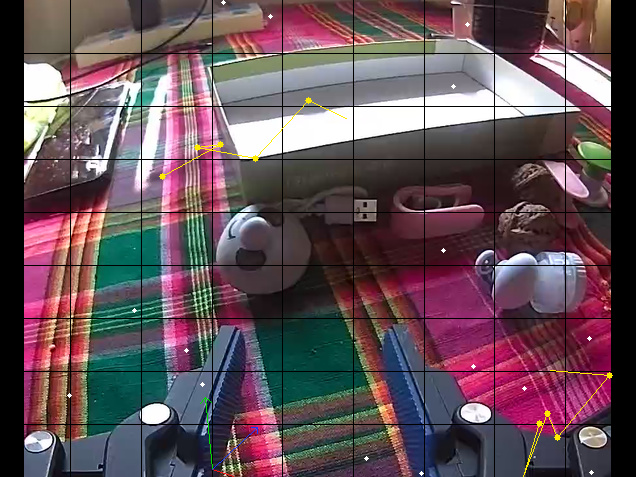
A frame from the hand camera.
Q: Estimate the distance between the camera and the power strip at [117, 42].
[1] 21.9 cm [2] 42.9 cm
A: 2
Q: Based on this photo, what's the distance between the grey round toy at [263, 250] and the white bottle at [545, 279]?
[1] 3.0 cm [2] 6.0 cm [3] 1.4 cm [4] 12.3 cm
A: 4
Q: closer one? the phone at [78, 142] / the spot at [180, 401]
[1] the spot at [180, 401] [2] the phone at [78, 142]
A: 1
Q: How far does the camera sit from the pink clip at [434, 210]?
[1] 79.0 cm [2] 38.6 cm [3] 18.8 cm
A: 3
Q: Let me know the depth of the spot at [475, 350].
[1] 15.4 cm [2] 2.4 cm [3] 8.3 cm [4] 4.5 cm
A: 1
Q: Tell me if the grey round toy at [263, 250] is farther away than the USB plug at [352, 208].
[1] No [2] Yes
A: 1
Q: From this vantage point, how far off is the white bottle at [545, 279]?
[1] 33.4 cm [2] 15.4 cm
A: 2
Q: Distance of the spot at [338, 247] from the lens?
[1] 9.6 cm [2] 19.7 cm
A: 2
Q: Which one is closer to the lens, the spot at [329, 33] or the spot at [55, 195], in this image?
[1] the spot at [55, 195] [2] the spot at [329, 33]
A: 1
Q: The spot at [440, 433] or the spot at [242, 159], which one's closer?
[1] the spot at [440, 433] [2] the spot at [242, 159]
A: 1
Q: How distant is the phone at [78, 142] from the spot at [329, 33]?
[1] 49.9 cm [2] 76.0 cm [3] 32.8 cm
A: 3
